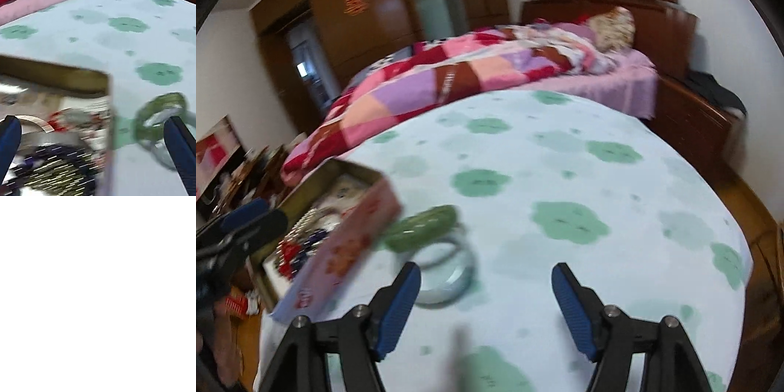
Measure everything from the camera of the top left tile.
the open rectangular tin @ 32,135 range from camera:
20.7 centimetres
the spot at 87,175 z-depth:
18.2 centimetres
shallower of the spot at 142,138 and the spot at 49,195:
The spot at 49,195
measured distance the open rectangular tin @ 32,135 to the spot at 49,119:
3.2 centimetres
